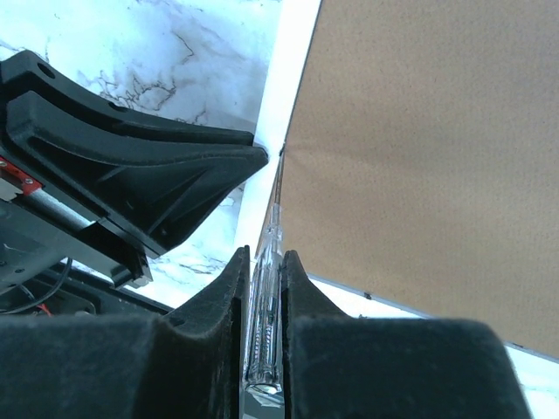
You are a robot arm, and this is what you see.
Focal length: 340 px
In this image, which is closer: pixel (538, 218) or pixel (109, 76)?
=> pixel (538, 218)
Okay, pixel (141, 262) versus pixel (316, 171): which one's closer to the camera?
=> pixel (141, 262)
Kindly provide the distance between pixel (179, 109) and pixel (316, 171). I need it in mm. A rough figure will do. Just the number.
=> 103
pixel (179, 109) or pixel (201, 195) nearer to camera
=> pixel (201, 195)
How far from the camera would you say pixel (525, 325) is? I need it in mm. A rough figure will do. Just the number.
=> 244
